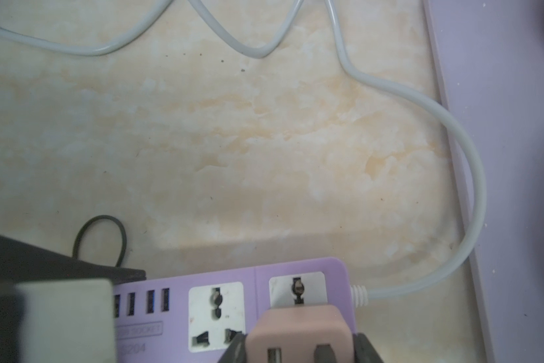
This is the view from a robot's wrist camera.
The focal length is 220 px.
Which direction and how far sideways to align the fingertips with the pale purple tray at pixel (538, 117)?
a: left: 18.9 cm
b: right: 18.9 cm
b
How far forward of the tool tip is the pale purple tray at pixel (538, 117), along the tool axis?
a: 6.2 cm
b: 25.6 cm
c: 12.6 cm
c
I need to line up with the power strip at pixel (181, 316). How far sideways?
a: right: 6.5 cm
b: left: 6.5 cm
b
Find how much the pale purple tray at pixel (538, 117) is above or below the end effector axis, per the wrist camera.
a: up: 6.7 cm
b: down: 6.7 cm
a
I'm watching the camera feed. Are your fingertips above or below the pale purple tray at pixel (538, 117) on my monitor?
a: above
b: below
b
